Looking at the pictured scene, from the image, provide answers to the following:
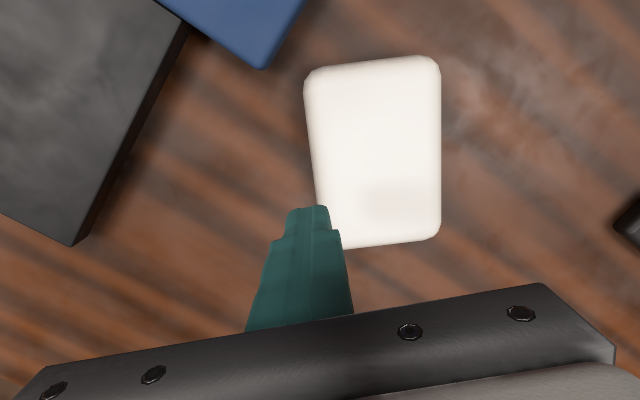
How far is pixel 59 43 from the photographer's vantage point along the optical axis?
0.672ft

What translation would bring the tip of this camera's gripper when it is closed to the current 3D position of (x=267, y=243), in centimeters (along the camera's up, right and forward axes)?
(-2.0, -3.7, 9.2)

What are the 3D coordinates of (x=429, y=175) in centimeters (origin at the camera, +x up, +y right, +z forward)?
(1.6, 7.4, 23.2)

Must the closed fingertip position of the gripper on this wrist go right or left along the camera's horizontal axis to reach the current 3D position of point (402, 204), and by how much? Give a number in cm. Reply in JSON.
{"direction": "right", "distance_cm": 6.1}

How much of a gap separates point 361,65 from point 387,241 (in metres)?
0.121

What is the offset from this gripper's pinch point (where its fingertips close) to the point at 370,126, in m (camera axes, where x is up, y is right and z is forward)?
(0.061, 0.037, 0.034)

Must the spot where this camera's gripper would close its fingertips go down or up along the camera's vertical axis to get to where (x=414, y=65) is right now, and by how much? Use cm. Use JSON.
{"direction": "up", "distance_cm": 9.7}

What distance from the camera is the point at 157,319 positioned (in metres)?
0.298

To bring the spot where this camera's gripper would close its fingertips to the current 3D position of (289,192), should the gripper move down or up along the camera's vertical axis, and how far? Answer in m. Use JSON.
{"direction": "up", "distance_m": 0.020}

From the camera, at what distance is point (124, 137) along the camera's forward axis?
0.225 m

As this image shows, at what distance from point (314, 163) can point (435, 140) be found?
0.265 feet

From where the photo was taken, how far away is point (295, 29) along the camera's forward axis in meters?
0.226

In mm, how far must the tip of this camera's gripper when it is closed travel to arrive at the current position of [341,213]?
57

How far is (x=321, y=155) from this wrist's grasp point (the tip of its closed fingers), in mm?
60

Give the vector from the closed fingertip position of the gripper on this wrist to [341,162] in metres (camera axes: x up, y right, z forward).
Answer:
(0.039, 0.019, 0.041)

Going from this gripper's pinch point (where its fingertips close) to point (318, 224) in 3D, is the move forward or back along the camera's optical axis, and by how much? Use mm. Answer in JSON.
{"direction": "back", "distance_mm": 32}

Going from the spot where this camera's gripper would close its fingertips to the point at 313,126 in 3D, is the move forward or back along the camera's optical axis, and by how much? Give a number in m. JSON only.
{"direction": "forward", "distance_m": 0.038}

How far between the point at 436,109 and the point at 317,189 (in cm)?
9.3

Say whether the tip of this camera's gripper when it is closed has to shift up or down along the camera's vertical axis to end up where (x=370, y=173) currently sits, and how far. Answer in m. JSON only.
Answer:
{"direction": "up", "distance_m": 0.032}

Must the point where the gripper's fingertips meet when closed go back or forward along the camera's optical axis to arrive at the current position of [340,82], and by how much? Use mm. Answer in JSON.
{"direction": "forward", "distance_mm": 25}
